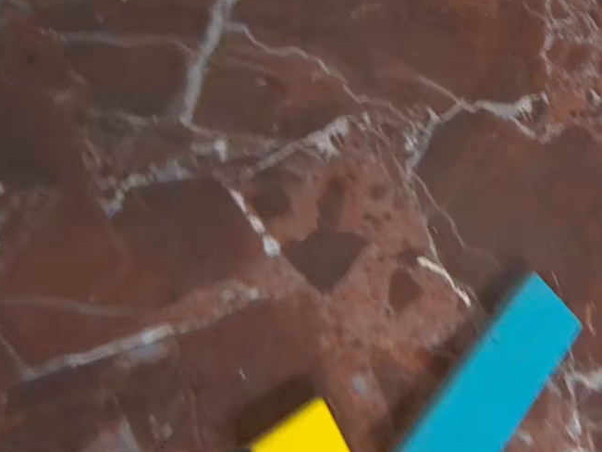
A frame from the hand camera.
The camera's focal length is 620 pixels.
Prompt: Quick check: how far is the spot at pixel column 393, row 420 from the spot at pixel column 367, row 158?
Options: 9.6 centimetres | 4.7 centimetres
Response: 9.6 centimetres

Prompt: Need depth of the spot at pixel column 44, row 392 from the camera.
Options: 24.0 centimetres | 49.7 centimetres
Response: 24.0 centimetres

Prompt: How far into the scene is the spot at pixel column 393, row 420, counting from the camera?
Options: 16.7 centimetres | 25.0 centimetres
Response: 25.0 centimetres

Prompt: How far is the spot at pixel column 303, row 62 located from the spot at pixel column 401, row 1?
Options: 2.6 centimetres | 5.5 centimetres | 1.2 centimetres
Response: 5.5 centimetres

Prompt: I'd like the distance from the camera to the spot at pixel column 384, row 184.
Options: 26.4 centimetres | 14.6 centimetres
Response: 26.4 centimetres

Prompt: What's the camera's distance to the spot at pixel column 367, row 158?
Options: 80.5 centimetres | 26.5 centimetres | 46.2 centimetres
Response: 26.5 centimetres

